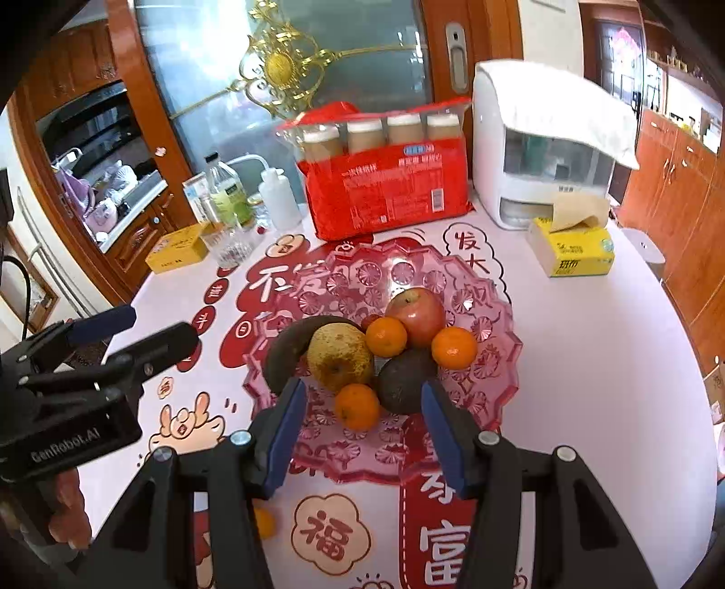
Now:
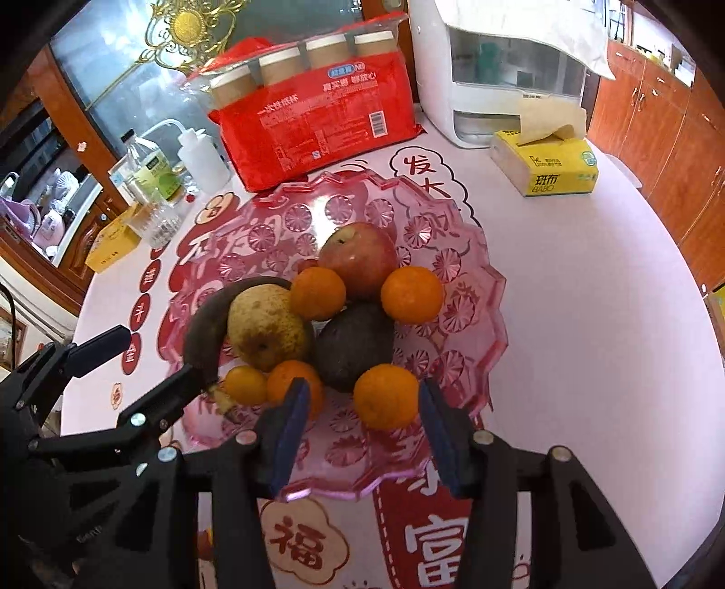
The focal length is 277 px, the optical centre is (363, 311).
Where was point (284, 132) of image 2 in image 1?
[361, 194]
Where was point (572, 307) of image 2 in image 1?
[575, 371]
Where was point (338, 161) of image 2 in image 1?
[400, 227]
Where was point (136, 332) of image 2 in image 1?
[198, 337]
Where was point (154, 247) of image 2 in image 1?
[221, 266]
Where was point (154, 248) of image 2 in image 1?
[222, 267]
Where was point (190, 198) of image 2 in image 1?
[261, 230]
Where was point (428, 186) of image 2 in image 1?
[473, 261]
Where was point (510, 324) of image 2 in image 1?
[523, 379]
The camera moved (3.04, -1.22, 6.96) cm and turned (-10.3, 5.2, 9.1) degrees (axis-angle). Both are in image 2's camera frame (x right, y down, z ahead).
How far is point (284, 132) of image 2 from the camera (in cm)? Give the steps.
In image 1: (361, 194)
Lens distortion: too large to triangulate
Estimated depth ≈ 30.1 cm
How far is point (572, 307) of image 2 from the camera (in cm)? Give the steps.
In image 1: (575, 371)
Lens distortion: too large to triangulate
Estimated depth ≈ 21.8 cm
